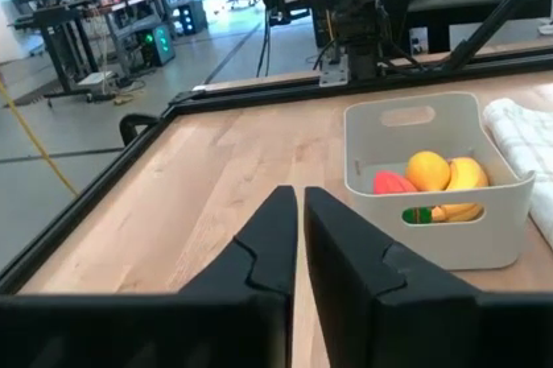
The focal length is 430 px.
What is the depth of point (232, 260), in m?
0.068
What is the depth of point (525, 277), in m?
0.320
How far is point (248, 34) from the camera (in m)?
4.920
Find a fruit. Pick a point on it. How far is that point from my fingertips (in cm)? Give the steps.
Where the fingertips would meet: at (303, 209), depth ≈ 11.0 cm
Fruit: at (428, 169), depth ≈ 41.7 cm
Ahead = object depth − fingertip depth = 41.7 − 11.0 = 30.7 cm
Right of the fingertips ≈ 15.1 cm
Down from the fingertips ≈ 1.5 cm
Straight-line distance = √(ahead² + right² + down²) = √(30.7² + 15.1² + 1.5²) = 34.2 cm
